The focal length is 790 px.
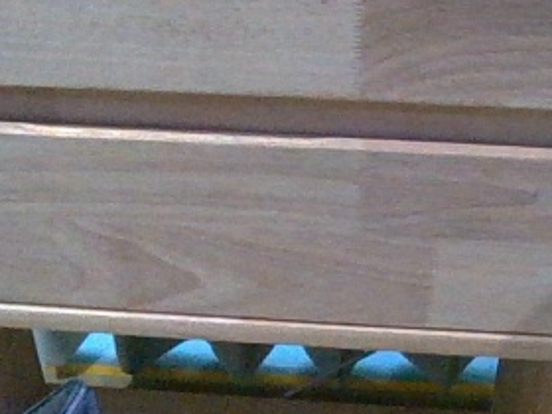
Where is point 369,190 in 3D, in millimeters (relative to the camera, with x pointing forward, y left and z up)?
(453, -54, 9)

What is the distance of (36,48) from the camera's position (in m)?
0.440

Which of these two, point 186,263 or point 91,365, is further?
point 91,365

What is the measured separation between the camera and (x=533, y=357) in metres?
0.497

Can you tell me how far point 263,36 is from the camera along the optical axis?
41.7 centimetres

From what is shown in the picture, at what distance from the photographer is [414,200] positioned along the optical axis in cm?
45.2

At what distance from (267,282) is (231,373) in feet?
1.751

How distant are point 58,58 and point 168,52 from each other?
0.062m

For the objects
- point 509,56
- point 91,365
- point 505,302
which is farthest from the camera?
point 91,365

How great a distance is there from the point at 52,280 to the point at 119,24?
18.4cm

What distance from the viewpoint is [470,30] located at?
0.400 m

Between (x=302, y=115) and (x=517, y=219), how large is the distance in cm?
13.9

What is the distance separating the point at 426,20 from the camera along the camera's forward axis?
15.77 inches

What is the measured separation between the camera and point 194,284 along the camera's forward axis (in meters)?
0.505

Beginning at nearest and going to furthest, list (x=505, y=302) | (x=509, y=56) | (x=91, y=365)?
1. (x=509, y=56)
2. (x=505, y=302)
3. (x=91, y=365)

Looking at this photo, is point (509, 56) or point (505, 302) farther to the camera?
point (505, 302)

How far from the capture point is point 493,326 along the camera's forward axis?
0.491m

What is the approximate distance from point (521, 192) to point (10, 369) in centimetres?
64.1

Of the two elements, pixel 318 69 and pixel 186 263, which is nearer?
pixel 318 69

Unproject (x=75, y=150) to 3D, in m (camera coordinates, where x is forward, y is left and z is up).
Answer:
(0.468, 0.115, 0.032)

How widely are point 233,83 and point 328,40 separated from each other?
57mm

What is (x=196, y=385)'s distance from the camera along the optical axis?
1.005m

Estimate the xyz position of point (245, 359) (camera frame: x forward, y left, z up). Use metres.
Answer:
(0.984, 0.037, -0.192)
